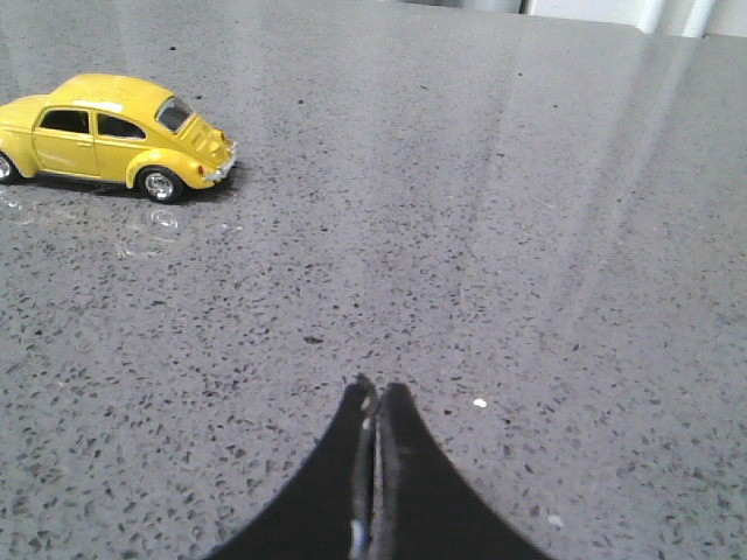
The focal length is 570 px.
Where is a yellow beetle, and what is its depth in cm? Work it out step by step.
Pixel: (120, 128)
Opposite edges: (112, 180), (125, 76)
Span in pixels = sqrt((125 - 112)**2 + (180 - 76)**2) = 105 px
True span ~ 4.6 cm
Distance = focal length * true span / span in pixels = 570 * 4.6 / 105 = 25.0 cm
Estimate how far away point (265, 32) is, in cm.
46.0
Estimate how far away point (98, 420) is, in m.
0.156
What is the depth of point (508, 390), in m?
0.179
